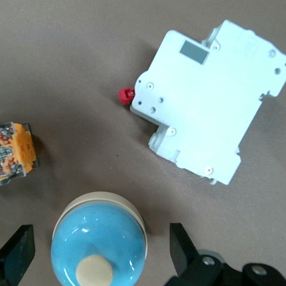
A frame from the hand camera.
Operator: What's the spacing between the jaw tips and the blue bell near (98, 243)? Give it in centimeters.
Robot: It's 3.8 cm.
